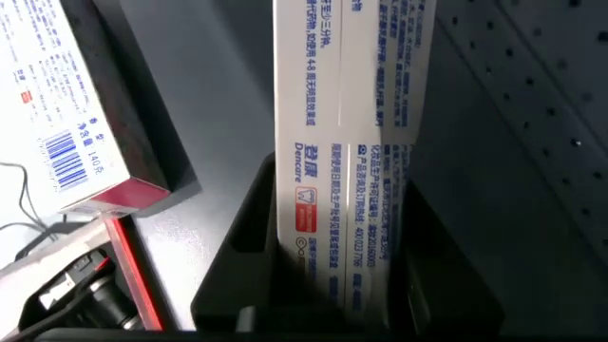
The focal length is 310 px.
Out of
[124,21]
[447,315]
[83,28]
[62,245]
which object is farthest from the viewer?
[62,245]

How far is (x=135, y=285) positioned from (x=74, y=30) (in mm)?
171

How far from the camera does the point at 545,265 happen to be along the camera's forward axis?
0.753 feet

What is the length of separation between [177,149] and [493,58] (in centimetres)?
24.7

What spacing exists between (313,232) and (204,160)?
17.5 cm

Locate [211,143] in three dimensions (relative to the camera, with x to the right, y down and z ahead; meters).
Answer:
(-0.070, -0.020, 0.235)

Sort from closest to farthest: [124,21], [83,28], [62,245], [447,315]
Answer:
[447,315] → [83,28] → [124,21] → [62,245]

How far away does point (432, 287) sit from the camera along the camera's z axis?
71 mm

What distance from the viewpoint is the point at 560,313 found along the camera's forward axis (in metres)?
0.23

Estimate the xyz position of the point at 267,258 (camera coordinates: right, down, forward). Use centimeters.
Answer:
(-0.9, 2.2, 7.8)

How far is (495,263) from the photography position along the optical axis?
230mm

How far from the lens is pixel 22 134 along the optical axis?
0.564ft

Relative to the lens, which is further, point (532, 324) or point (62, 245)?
point (62, 245)

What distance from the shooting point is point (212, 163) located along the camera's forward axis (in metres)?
0.23

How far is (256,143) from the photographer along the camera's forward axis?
0.778 feet

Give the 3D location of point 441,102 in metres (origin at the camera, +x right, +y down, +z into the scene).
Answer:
(0.110, -0.054, 0.248)

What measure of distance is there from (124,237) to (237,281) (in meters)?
0.19

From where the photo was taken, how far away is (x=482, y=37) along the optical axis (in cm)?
23.2

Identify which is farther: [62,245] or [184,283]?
[62,245]

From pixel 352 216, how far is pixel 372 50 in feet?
0.13

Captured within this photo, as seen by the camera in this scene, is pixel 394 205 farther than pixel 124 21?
No

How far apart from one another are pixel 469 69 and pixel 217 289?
26.3cm

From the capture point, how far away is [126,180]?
17.1 cm
